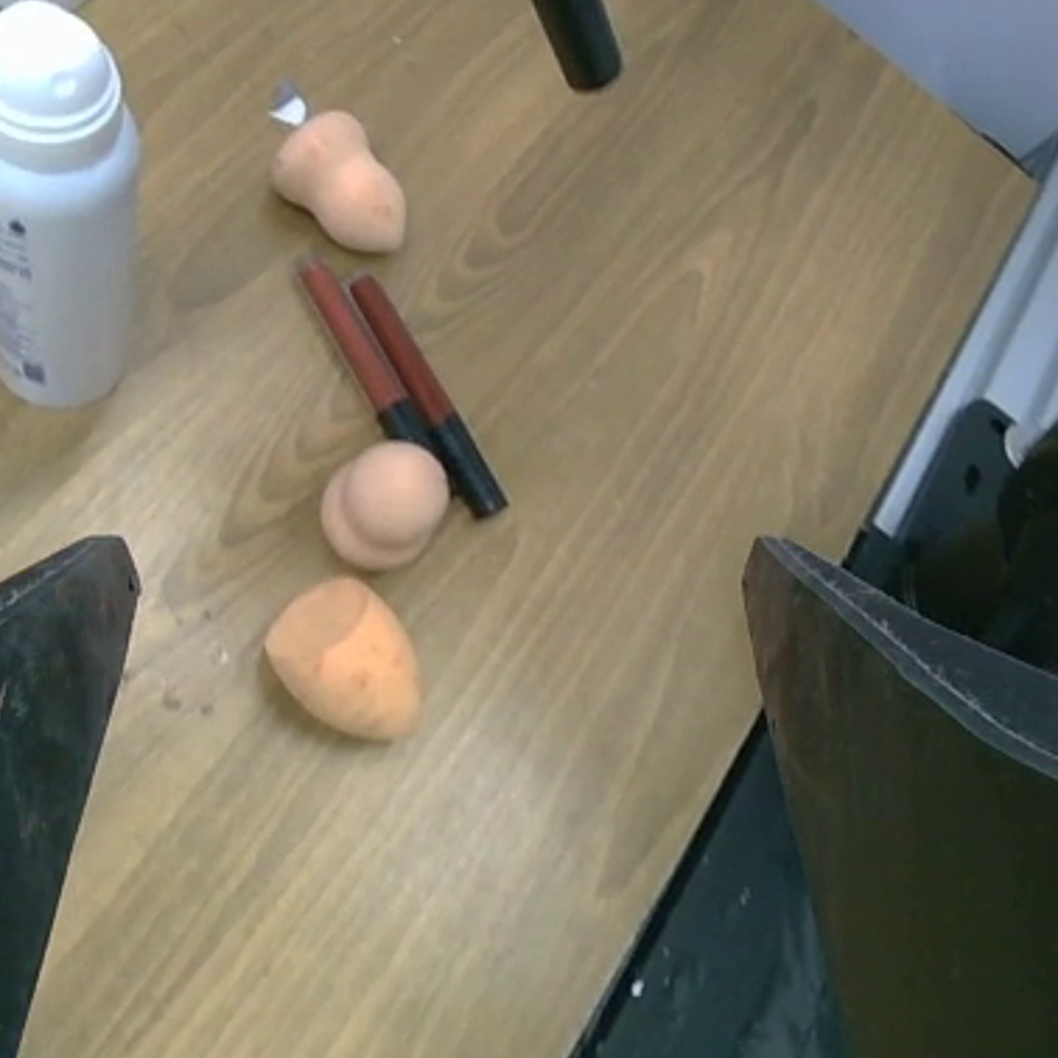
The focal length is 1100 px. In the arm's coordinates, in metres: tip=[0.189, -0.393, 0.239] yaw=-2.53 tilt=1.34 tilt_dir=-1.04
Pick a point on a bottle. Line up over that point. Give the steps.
Bottle: at (48, 208)
Where the gripper would land: (243, 790)
Error right in the picture ≈ -0.072 m
Error up in the picture ≈ 0.114 m
Picture right, in the arm's axes = (cos(yaw), sin(yaw)) = (cos(-2.53), sin(-2.53)) = (-0.819, -0.574)
Picture up, in the arm's axes = (-sin(yaw), cos(yaw)) = (0.574, -0.819)
Move = error right × picture right + error up × picture up = -0.072 × (-0.819, -0.574) + 0.114 × (0.574, -0.819) = (0.124, -0.052) m
Goal = tip + move = (0.189, -0.393) + (0.124, -0.052) = (0.313, -0.445) m
Distance to move = √(0.124² + (-0.052)²) = 0.134 m
Lined up before moving (within 0.02 m)? 0.134 ≥ 0.02, so no
